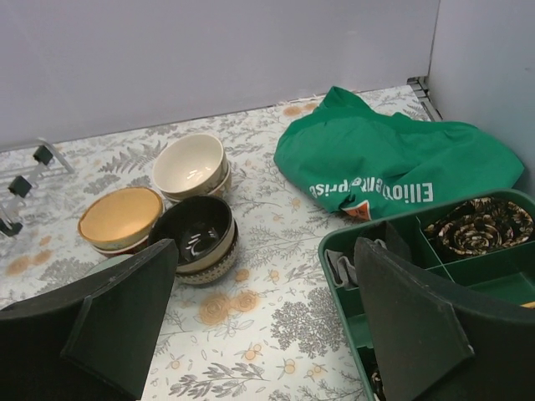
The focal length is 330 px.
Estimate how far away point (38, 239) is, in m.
0.573
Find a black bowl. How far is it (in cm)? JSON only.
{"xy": [199, 221], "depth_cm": 45.4}
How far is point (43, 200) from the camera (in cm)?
65.0
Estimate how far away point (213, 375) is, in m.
0.363
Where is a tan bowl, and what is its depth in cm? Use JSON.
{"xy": [121, 217], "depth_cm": 48.2}
